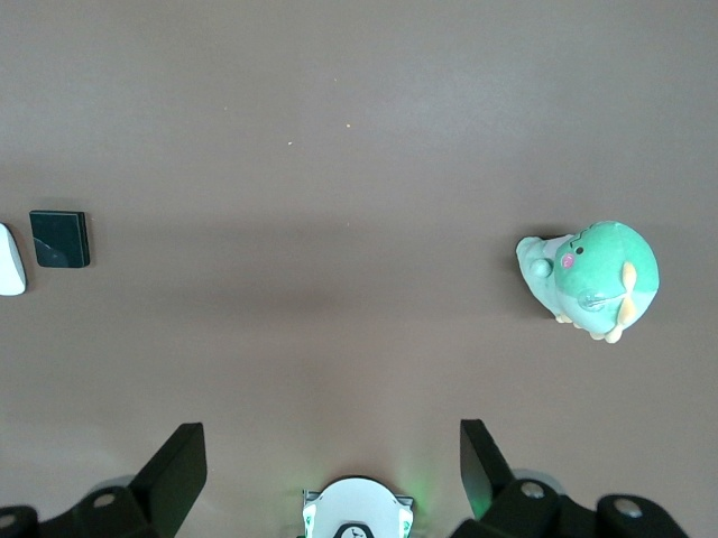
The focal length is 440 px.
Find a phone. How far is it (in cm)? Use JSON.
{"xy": [58, 240], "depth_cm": 63.2}
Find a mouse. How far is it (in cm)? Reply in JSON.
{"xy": [10, 260], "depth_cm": 64.4}
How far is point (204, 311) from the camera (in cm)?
67.1
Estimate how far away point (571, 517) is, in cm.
10.0
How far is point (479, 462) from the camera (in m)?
0.12
